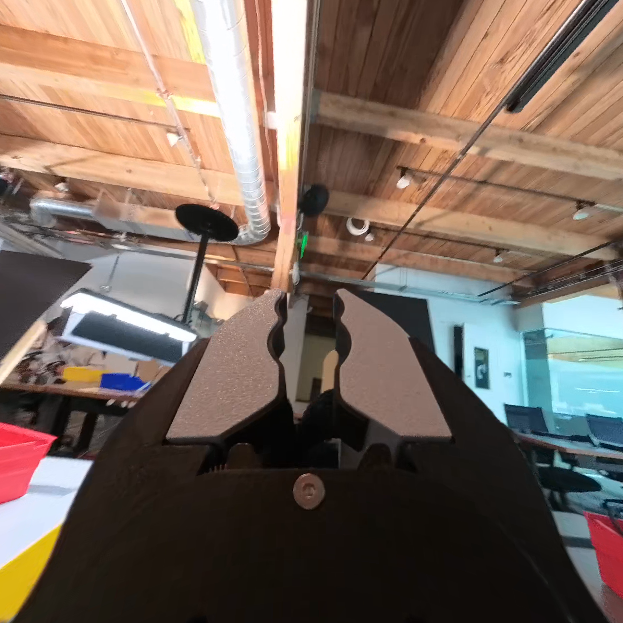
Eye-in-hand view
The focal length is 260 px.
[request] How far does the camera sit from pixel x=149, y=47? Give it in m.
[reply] Roughly 2.17 m
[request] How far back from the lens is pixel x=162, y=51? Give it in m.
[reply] Roughly 2.19 m
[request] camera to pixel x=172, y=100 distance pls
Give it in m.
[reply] Roughly 2.18 m
